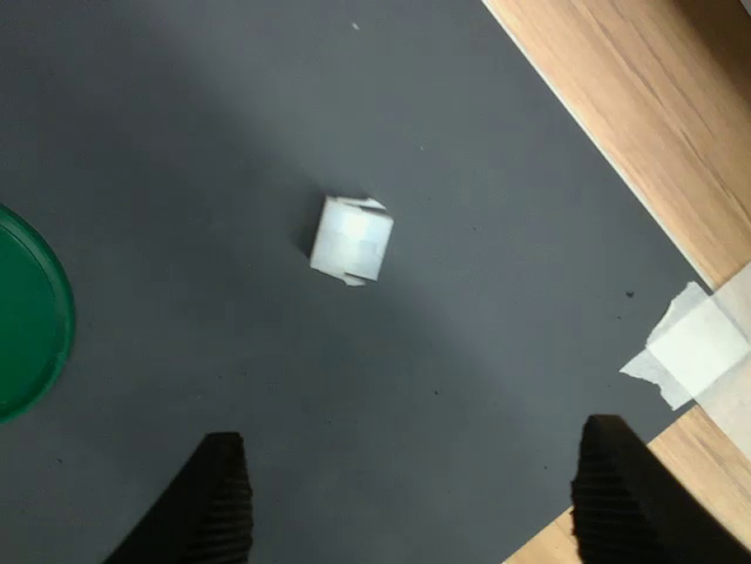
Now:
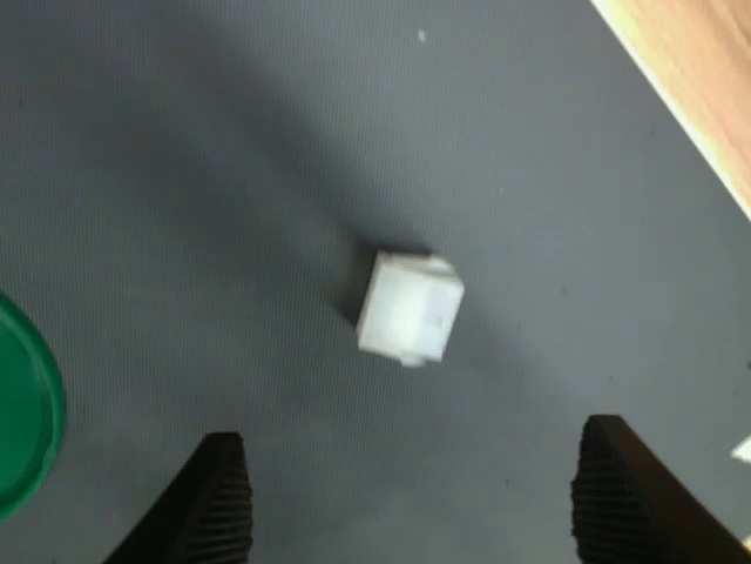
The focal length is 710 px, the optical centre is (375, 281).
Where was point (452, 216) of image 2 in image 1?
[384, 168]
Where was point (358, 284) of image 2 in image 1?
[311, 222]
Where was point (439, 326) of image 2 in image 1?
[374, 252]
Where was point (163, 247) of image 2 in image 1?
[157, 190]
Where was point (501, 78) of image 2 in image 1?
[417, 59]
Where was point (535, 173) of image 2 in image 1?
[447, 133]
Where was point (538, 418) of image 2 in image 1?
[458, 338]
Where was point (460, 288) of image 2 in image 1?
[390, 221]
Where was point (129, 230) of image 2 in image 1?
[131, 176]
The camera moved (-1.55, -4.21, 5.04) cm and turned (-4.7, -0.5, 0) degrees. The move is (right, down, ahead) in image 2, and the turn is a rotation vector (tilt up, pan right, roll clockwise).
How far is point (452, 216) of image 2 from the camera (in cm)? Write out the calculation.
Match in image 1: (384, 168)
Lens distortion: small
Corrected for the turn = (384, 168) rotated by (4.7, 0.5, 0) degrees = (390, 107)
Shift in y = 107 - 216 = -109 px
Pixels from centre = 107 - 281 = -174 px
Depth = (focal length * move down - pixels from centre * move ahead) / shift = (710 * (-4.21) - (-174) * 5.04) / (-109) = (-2989.1 - (-876.96)) / (-109) = -2112.14 / (-109) = 19.4 cm
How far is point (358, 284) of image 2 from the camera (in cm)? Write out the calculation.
Match in image 1: (311, 222)
Lens distortion: small
Corrected for the turn = (311, 222) rotated by (4.7, 0.5, 0) degrees = (317, 163)
Shift in y = 163 - 284 = -121 px
Pixels from centre = 163 - 281 = -118 px
Depth = (focal length * move down - pixels from centre * move ahead) / shift = (710 * (-4.21) - (-118) * 5.04) / (-121) = (-2989.1 - (-594.72)) / (-121) = -2394.38 / (-121) = 19.8 cm
